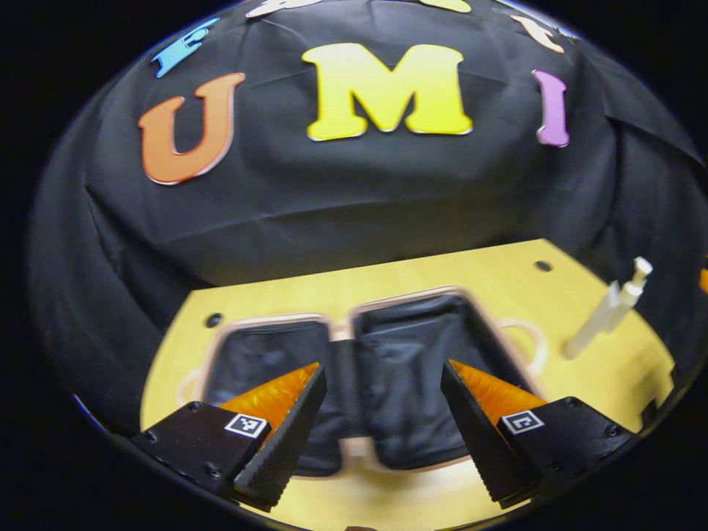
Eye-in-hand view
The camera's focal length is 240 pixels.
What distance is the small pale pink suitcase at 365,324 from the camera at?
~37.3 cm

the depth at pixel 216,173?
~40.0 cm

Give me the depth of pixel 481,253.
~55.5 cm

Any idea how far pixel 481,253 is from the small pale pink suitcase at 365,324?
~39.7 cm

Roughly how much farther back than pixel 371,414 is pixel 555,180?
~18.9 cm

